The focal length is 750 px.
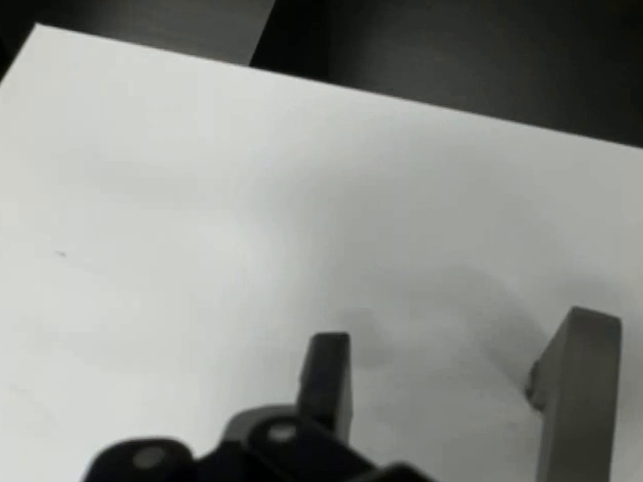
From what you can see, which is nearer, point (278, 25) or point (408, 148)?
point (408, 148)

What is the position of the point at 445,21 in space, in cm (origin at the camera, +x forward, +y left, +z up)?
(65.6, -10.9, 19.1)

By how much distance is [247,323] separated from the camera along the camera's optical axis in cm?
19.6

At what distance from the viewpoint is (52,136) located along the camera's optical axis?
0.746 feet

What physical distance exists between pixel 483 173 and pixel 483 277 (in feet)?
0.12

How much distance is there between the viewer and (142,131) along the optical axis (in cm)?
22.8

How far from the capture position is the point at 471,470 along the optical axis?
17.6 centimetres

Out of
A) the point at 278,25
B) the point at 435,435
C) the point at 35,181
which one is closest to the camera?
the point at 435,435

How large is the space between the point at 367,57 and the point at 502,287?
543 millimetres

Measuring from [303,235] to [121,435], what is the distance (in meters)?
0.07

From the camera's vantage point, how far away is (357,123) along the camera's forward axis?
0.753 feet

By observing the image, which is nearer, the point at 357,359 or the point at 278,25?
the point at 357,359

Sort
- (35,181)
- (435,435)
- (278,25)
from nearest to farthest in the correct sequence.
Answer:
1. (435,435)
2. (35,181)
3. (278,25)

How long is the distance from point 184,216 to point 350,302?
0.05 metres

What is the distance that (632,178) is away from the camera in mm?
220

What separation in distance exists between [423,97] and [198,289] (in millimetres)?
573

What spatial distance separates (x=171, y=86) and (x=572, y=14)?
0.48 metres

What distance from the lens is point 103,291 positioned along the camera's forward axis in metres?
0.20

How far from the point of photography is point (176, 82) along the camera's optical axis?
0.778 feet

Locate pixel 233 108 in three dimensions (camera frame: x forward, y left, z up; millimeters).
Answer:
(232, 26, 39)

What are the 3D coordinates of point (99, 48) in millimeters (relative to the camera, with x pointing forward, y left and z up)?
(244, 67, 59)

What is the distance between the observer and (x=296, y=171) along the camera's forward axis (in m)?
0.22

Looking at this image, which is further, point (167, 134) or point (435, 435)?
point (167, 134)
